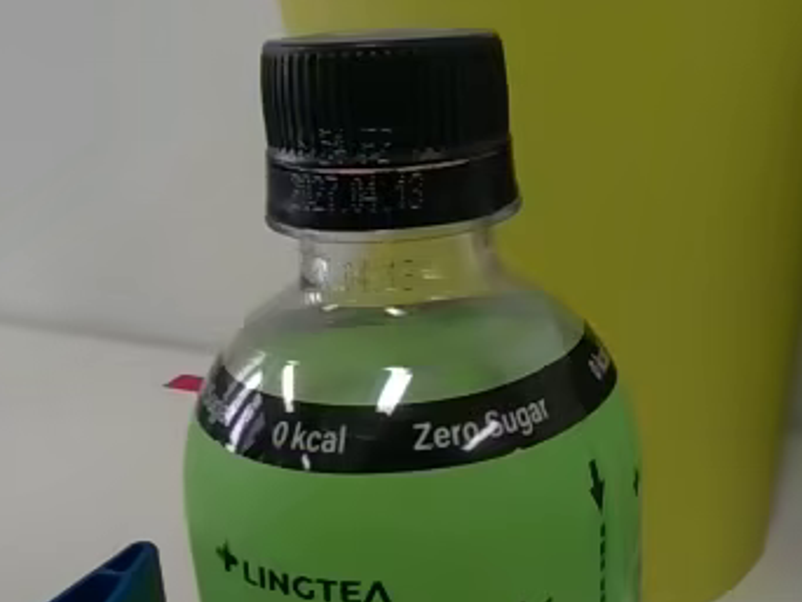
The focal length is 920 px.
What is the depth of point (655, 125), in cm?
24.0
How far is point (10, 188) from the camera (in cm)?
58.4
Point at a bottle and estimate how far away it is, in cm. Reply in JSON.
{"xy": [413, 528], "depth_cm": 10.0}
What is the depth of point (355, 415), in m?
0.10
